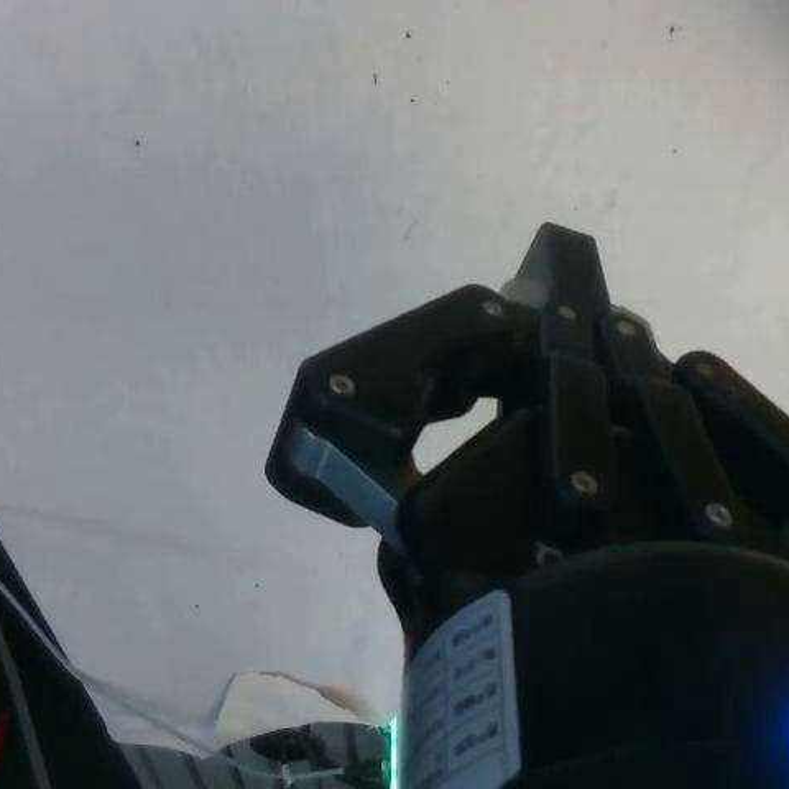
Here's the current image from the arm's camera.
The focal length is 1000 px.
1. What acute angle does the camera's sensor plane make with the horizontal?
46 deg
